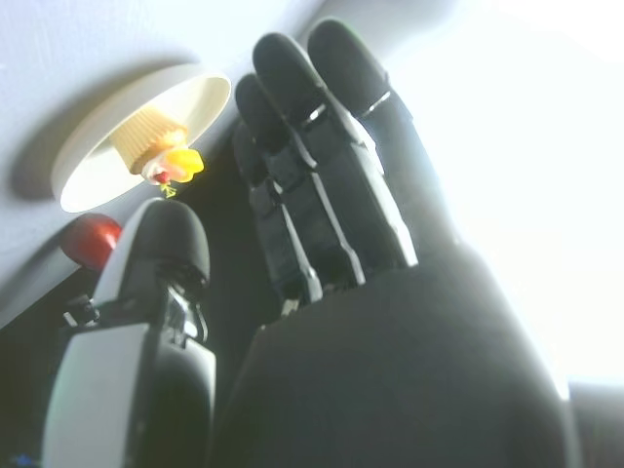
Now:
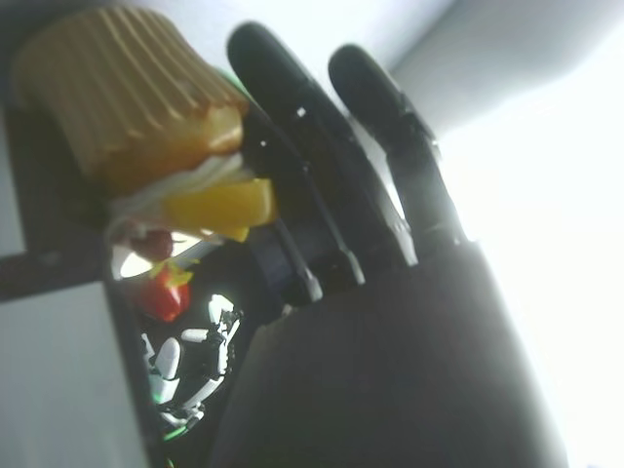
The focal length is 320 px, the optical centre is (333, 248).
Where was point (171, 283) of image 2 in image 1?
[110, 236]
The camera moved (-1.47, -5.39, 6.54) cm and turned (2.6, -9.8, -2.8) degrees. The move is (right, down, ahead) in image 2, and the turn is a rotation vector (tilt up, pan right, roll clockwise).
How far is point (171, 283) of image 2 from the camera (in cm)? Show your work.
In image 1: (110, 236)
Lens distortion: small
Without the rotation = (110, 236) rotated by (-2.6, 9.8, 2.8) degrees = (184, 242)
Parallax in y = 242 - 283 = -41 px
Pixels from centre = 242 - 248 = -6 px
Depth = (focal length * move down - pixels from centre * move ahead) / parallax = (320 * (-5.39) - (-6) * 6.54) / (-41) = (-1724.8 - (-39.24)) / (-41) = -1685.56 / (-41) = 41.1 cm
